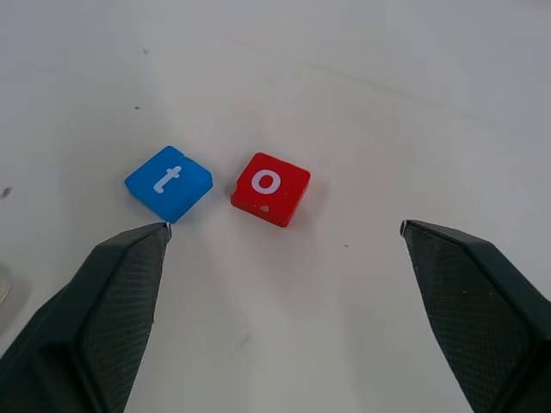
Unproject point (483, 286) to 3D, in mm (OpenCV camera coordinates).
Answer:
(42, 16, 67)

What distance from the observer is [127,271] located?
2.86 inches

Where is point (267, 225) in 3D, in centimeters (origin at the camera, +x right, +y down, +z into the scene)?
(-0.2, 1.1, 19.0)

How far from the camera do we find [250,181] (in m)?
0.19

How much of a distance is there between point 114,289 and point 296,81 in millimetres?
223

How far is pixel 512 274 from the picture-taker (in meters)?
0.07

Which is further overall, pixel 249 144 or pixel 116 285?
pixel 249 144

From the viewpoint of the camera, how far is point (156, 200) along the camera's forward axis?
179 mm

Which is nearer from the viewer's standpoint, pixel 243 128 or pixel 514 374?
pixel 514 374

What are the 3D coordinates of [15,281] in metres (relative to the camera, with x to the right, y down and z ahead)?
(-0.125, 0.037, 0.164)

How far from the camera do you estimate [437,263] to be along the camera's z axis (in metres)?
0.09

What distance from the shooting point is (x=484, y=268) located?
0.224ft

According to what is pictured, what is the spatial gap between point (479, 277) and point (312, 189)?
0.455 ft

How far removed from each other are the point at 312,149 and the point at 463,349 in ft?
0.53

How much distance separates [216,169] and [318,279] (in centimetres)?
9.0

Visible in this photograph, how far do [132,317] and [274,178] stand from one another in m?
0.13

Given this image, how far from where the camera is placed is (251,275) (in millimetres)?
175

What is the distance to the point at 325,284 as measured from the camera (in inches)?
6.76

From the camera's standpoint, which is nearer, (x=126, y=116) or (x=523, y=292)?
(x=523, y=292)

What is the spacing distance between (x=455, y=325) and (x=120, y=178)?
0.617ft

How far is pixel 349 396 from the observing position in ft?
0.47
